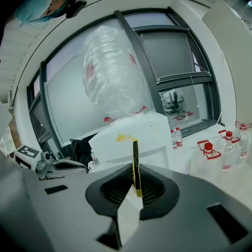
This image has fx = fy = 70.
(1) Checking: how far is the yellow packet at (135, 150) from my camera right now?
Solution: 117 mm
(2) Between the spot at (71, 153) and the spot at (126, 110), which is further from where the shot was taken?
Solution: The spot at (71, 153)
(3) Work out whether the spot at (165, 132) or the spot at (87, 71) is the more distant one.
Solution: The spot at (87, 71)
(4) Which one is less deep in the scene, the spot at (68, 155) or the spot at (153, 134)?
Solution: The spot at (153, 134)
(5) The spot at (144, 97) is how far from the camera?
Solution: 310 mm
